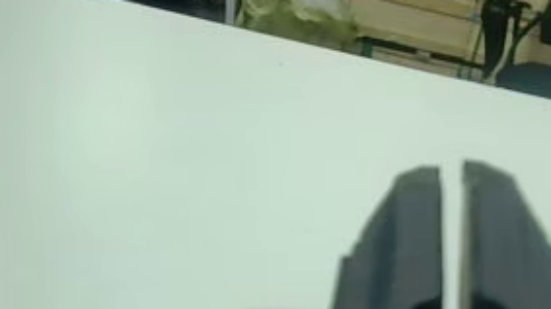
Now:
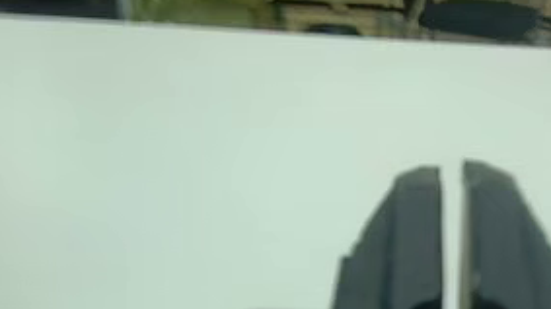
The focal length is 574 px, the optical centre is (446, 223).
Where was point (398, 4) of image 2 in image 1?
[479, 60]
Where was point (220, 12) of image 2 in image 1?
[312, 39]
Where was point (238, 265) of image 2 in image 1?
[281, 258]
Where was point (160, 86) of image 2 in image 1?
[244, 82]
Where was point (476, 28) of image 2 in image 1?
out of view
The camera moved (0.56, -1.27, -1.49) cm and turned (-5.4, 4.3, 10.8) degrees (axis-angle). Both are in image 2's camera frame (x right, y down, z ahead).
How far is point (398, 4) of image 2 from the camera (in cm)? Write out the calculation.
Same point in image 1: (479, 60)
Lens distortion: small
Without the rotation = (479, 60) rotated by (5.4, -4.3, -10.8) degrees = (399, 1)
Disparity in y = 1 - 4 = -3 px, too small to triangulate
Estimated depth ≈ 270.0 cm
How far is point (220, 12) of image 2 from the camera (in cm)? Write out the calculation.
Same point in image 1: (312, 39)
Lens distortion: small
Without the rotation = (312, 39) rotated by (5.4, -4.3, -10.8) degrees = (221, 7)
Disparity in y = 7 - 12 = -5 px, too small to triangulate
Estimated depth ≈ 239.0 cm
